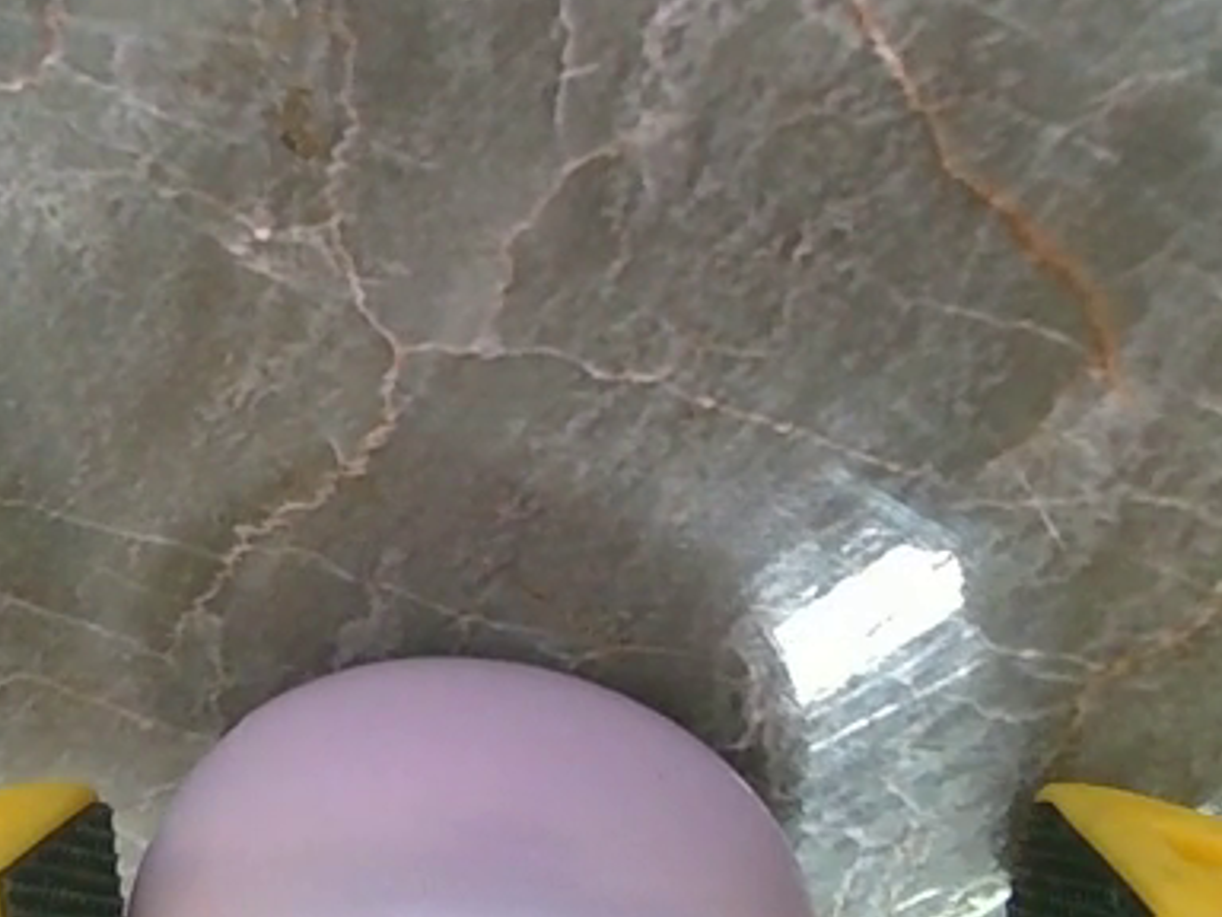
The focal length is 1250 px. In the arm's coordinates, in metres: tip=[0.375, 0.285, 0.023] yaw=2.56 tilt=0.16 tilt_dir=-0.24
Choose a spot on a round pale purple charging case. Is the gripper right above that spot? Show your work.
Round pale purple charging case: at (459, 905)
Where the gripper would land: (565, 839)
Offset right in the image ≈ -0.005 m
Offset up in the image ≈ 0.008 m, after correcting for the viewing angle (in raw pixels, the point is below the landing spot)
Image right, in the arm's axes = (cos(yaw), sin(yaw)) = (cos(2.56), sin(2.56)) = (-0.836, 0.549)
Image up, in the arm's axes = (-sin(yaw), cos(yaw)) = (-0.549, -0.836)
Move = offset right · image right + offset up · image up = -0.005 · (-0.836, 0.549) + 0.008 · (-0.549, -0.836) = (0.000, -0.009) m
Target = tip + move = (0.375, 0.285) + (0.000, -0.009) = (0.375, 0.276) m
Length of the move = √(0.000² + (-0.009)²) = 0.009 m
Lined up (within 0.02 m)? 0.009 < 0.02, so yes
